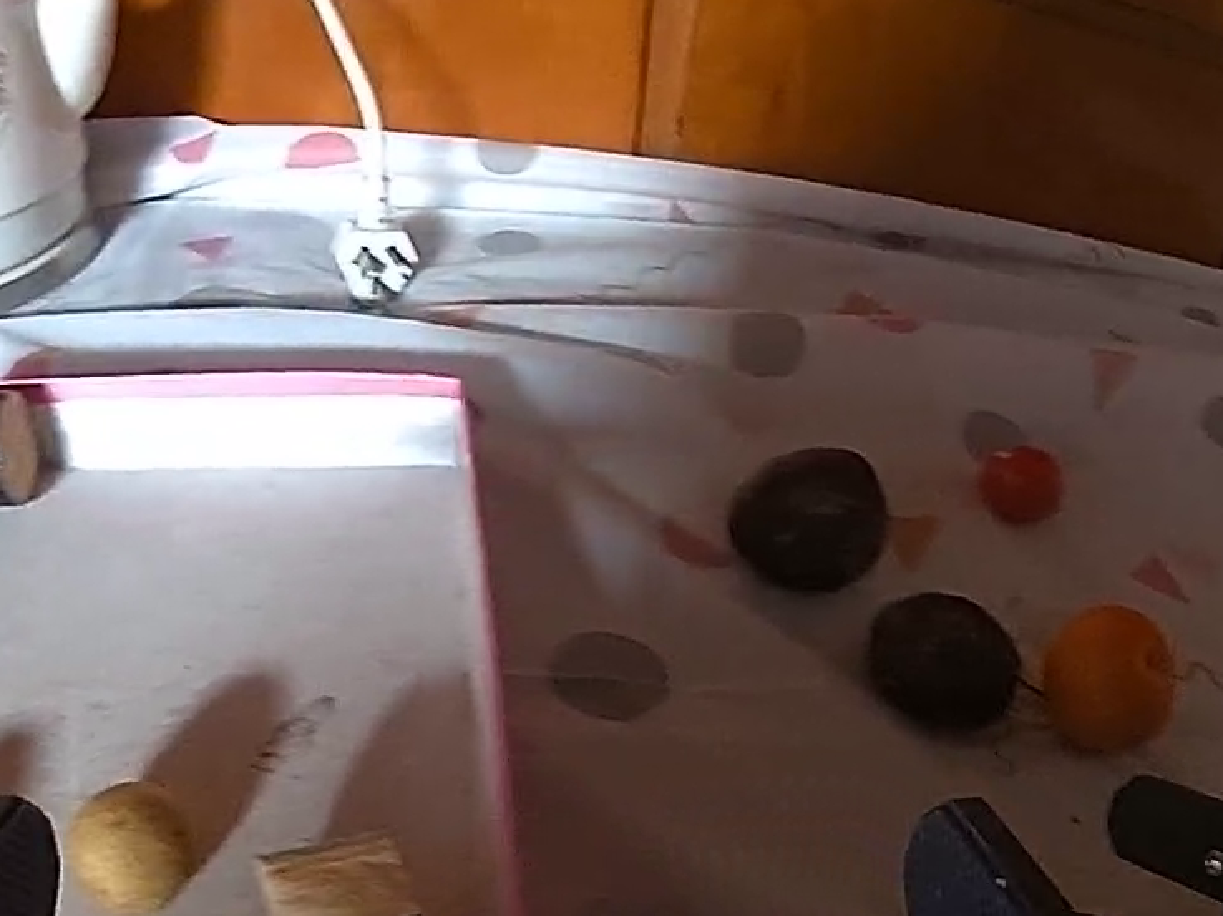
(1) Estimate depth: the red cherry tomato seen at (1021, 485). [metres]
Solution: around 0.319m
